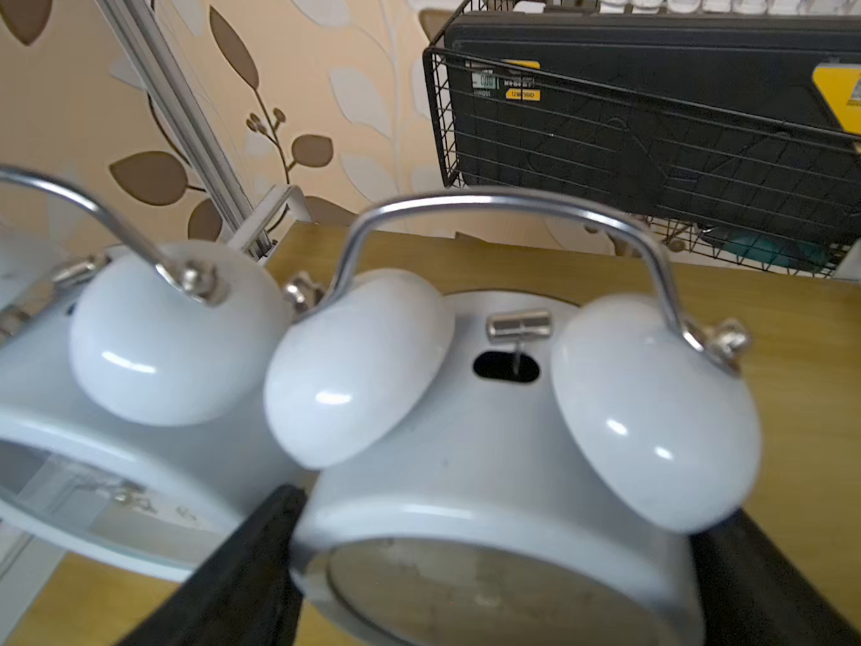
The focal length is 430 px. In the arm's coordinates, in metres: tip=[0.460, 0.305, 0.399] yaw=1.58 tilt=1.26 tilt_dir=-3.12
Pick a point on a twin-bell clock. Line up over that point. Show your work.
Twin-bell clock: pixel (492, 421)
Going straight down, the gripper lands at: (487, 510)
Offset right in the picture ~ 0.003 m
Offset up in the picture ~ 0.000 m
Picture right, in the arm's axes = (cos(yaw), sin(yaw)) = (cos(1.58), sin(1.58)) = (-0.009, 1.000)
Picture up, in the arm's axes = (-sin(yaw), cos(yaw)) = (-1.000, -0.009)
Move = offset right * picture right + offset up * picture up = 0.003 * (-0.009, 1.000) + 0.000 * (-1.000, -0.009) = (0.000, 0.003) m
New position = tip + move = (0.460, 0.305) + (0.000, 0.003) = (0.460, 0.308) m
Length of the move = sqrt(0.000**2 + 0.003**2) = 0.003 m
Lined up before the move (within 0.02 m)? 0.003 < 0.02, so yes
